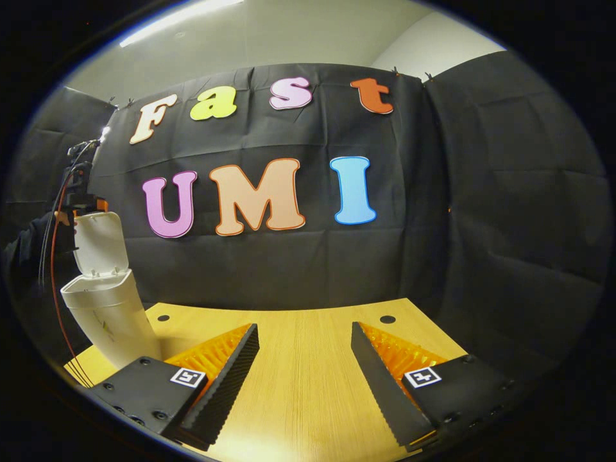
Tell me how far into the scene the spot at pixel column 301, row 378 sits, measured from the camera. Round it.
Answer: Around 0.38m.
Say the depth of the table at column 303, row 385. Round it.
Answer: Around 0.35m.
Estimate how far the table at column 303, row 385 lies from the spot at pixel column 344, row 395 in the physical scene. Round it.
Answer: Around 0.10m.
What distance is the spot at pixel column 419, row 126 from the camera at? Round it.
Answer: Around 0.82m.
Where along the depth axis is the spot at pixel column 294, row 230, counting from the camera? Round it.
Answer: Around 0.80m.
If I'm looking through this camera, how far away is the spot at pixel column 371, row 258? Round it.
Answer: Around 0.81m.
